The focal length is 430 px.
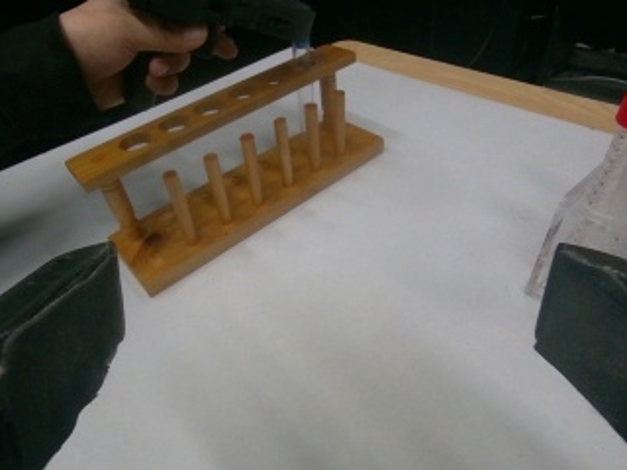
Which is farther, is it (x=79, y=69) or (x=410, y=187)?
(x=410, y=187)

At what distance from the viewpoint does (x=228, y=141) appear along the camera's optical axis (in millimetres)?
436

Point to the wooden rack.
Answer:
(234,167)

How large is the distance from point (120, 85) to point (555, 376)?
0.347m

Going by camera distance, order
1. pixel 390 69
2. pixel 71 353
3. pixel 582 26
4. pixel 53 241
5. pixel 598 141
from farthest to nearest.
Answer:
pixel 582 26
pixel 390 69
pixel 598 141
pixel 53 241
pixel 71 353

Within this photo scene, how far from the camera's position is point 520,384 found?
0.227m

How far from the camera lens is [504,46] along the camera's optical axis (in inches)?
57.61

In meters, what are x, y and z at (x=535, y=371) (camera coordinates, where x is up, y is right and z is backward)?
(-0.072, 0.117, -0.232)

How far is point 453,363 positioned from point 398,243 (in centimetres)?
9.6

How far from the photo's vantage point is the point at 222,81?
1.833ft

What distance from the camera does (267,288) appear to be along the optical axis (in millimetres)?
286

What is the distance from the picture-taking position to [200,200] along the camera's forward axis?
33.9 centimetres

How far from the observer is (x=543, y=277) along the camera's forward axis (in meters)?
0.253

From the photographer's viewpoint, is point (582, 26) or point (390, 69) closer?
point (390, 69)

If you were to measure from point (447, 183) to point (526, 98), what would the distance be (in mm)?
212

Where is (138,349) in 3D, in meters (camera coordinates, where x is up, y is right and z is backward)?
(-0.071, -0.109, -0.257)

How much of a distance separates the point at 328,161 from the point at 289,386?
0.647ft

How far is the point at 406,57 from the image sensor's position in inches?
23.77
